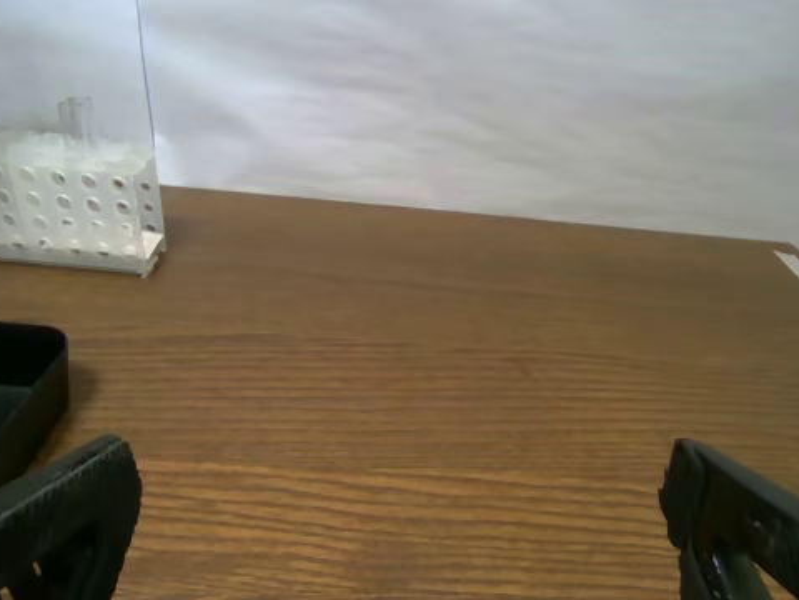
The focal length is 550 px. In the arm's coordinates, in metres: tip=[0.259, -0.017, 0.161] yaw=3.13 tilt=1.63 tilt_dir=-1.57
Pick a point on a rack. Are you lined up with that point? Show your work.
Rack: pixel (27, 200)
Going straight down, the gripper lands: below the picture
Error right in the picture ≈ -0.299 m
Error up in the picture ≈ 0.308 m
Picture right, in the arm's axes = (cos(yaw), sin(yaw)) = (cos(3.13), sin(3.13)) = (-1.000, 0.012)
Picture up, in the arm's axes = (-sin(yaw), cos(yaw)) = (-0.012, -1.000)
Move = error right × picture right + error up × picture up = -0.299 × (-1.000, 0.012) + 0.308 × (-0.012, -1.000) = (0.295, -0.312) m
New position = tip + move = (0.259, -0.017) + (0.295, -0.312) = (0.554, -0.329) m
Distance to move = √(0.295² + (-0.312)²) = 0.429 m
Lined up (within 0.02 m)? 0.429 ≥ 0.02, so no
